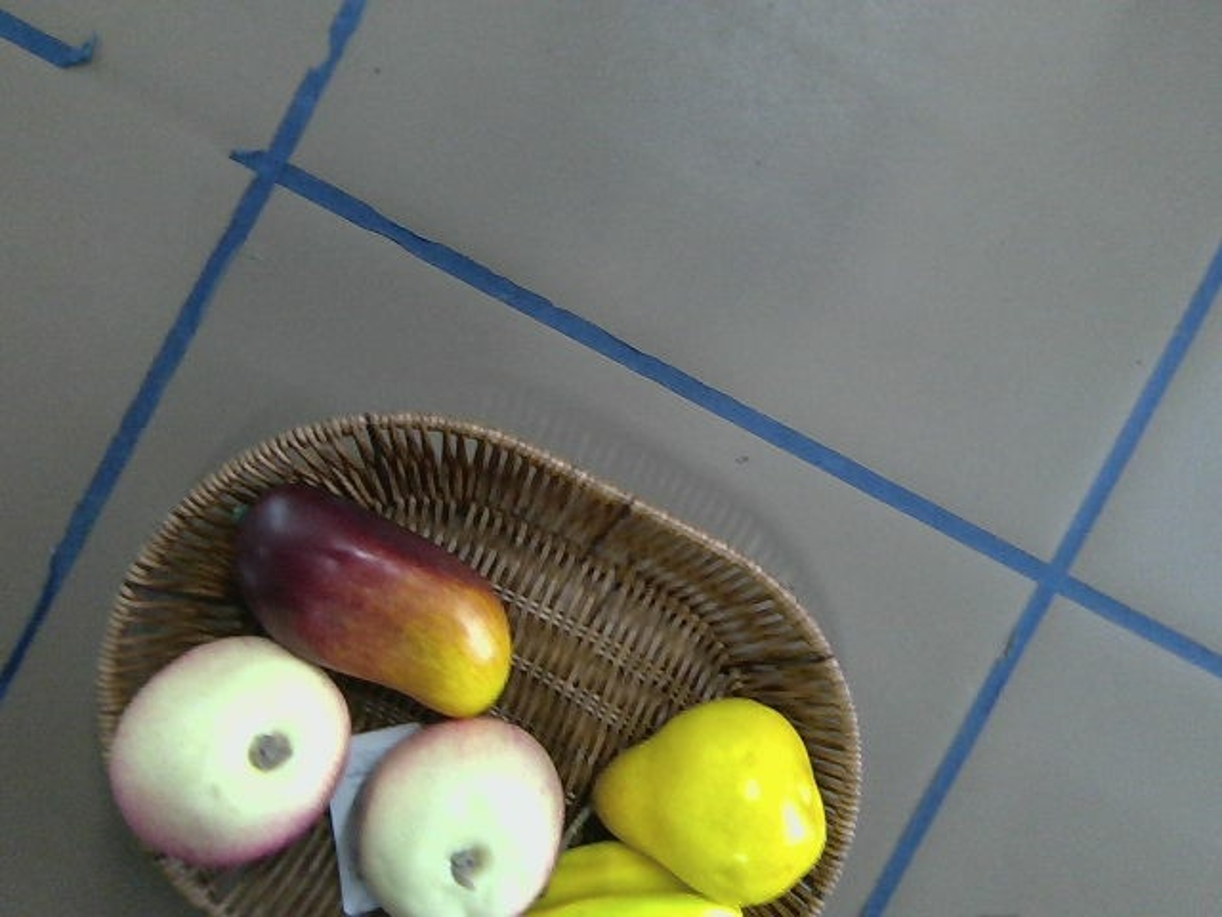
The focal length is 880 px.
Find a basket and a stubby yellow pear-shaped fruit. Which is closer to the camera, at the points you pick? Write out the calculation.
Basket: at (642, 619), depth ≈ 38.7 cm
Stubby yellow pear-shaped fruit: at (715, 797), depth ≈ 33.3 cm
Comparison: 33.3 < 38.7
Closer: stubby yellow pear-shaped fruit
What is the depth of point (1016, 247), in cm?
40.5
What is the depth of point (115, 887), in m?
0.389
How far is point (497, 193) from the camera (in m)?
0.385
